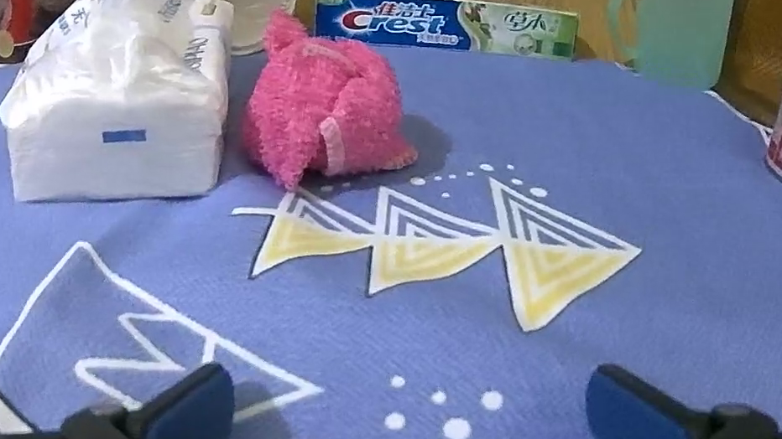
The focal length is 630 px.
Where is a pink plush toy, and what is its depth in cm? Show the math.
Position in the image: (323, 113)
Edge pixels: (245, 109), (395, 78)
Apparent span = sqrt((395 - 245)**2 + (109 - 78)**2) = 153 px
Actual span ~ 5.8 cm
Depth = focal length * actual span / apparent span = 630 * 5.8 / 153 = 23.9 cm
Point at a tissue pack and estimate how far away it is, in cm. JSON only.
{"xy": [118, 108], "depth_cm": 19.7}
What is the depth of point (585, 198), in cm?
25.3
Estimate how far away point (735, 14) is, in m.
0.48
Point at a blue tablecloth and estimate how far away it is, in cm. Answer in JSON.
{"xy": [698, 347], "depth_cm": 17.9}
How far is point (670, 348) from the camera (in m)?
0.18
